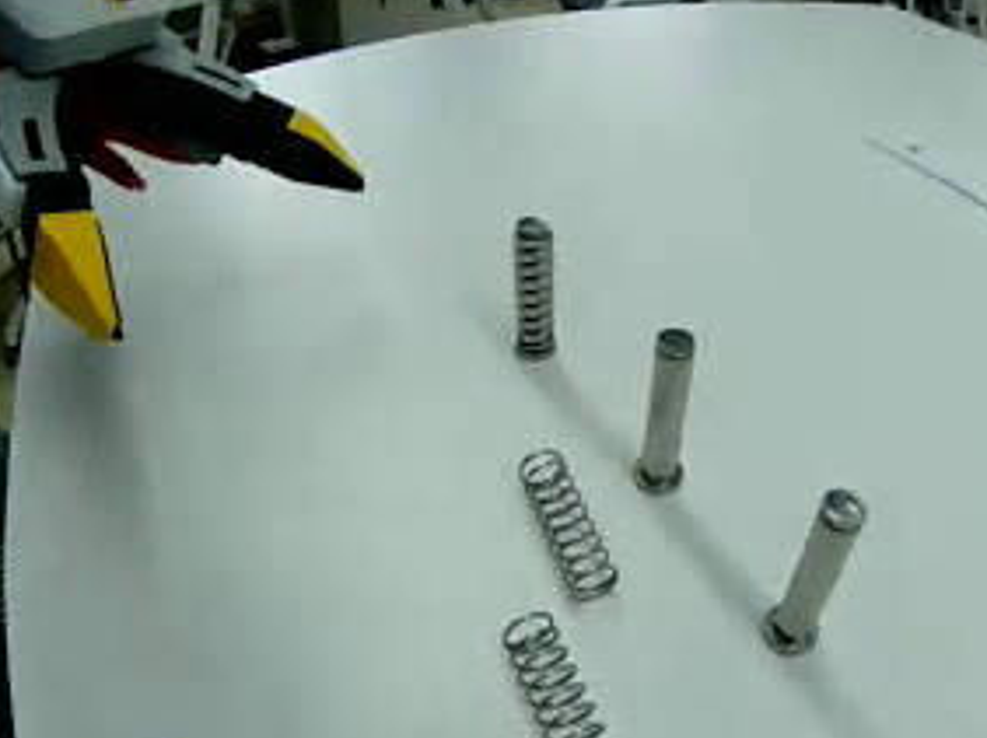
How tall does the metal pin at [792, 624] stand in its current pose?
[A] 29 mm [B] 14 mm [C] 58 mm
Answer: C
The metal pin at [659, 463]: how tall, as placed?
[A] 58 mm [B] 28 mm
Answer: A
